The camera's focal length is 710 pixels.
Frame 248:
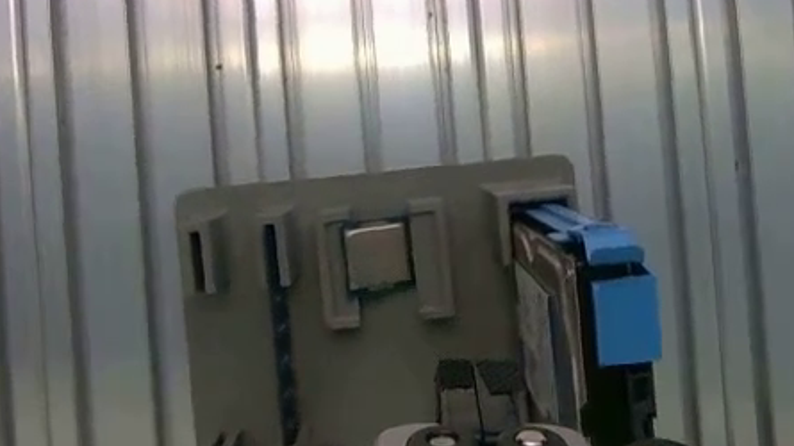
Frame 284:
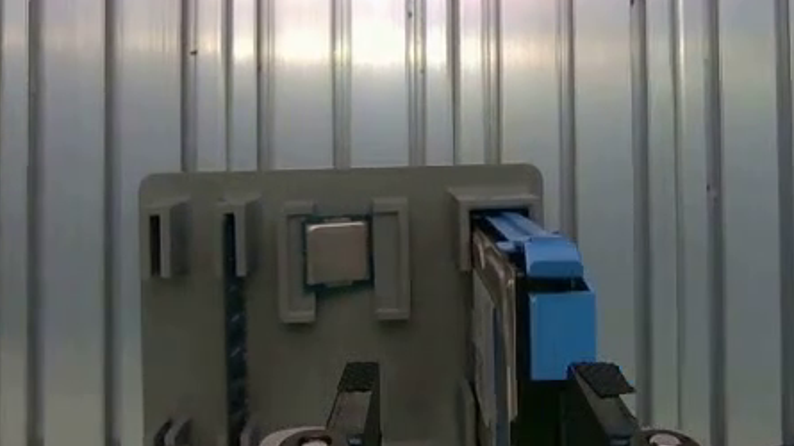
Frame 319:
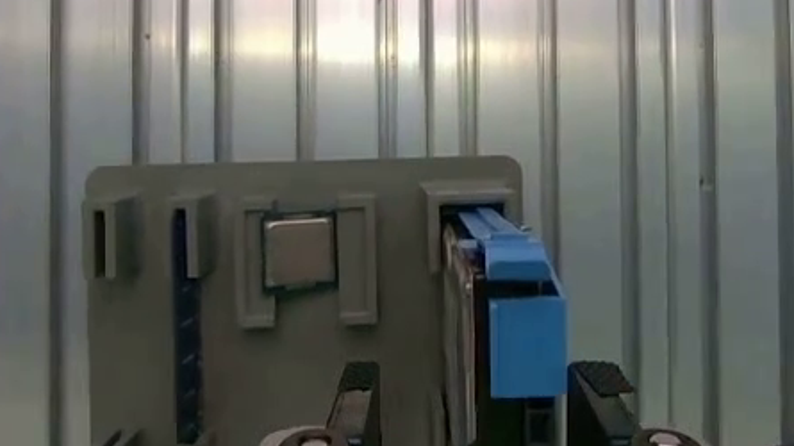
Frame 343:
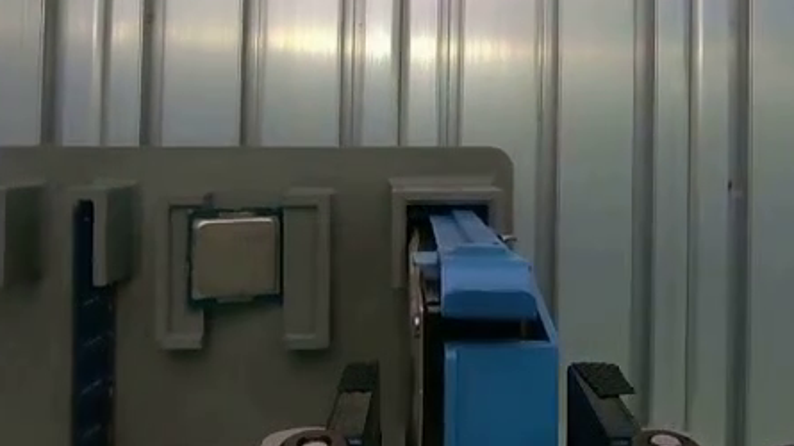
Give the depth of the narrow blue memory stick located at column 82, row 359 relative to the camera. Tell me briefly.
It's about 25.0 centimeters away.
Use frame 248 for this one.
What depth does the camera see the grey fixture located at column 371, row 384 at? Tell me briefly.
Roughly 36.2 centimeters.
